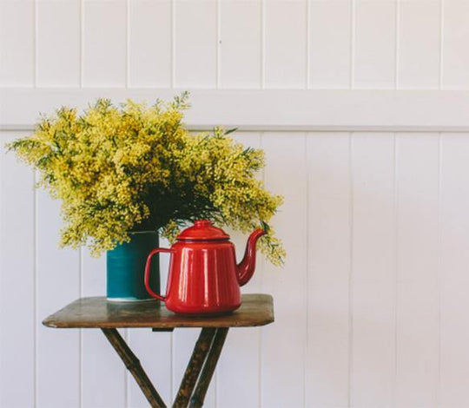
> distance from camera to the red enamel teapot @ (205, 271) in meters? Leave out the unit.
1.71
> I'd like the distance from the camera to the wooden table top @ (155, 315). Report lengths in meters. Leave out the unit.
1.72
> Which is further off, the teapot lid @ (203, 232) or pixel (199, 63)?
pixel (199, 63)
